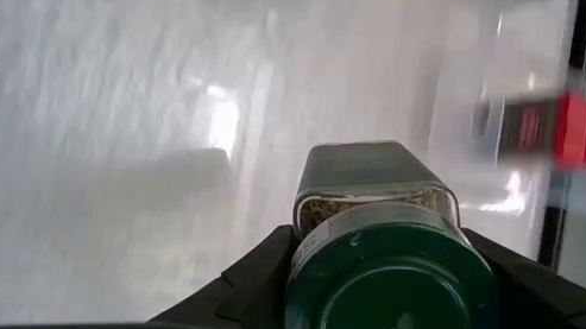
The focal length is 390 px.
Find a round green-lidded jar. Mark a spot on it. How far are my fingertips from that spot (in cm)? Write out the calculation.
Where the fingertips would meet: pixel (373, 243), depth ≈ 10.9 cm
Round green-lidded jar: pixel (391, 310), depth ≈ 7.5 cm
Ahead = object depth - fingertip depth = 7.5 - 10.9 = -3.4 cm
Right of the fingertips ≈ 0.0 cm
Down from the fingertips ≈ 0.7 cm
Straight-line distance = sqrt(ahead^2 + right^2 + down^2) = sqrt((-3.4)^2 + 0.0^2 + 0.7^2) = 3.5 cm
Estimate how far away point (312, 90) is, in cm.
30.4
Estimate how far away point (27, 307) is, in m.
0.210
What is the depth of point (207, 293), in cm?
6.7
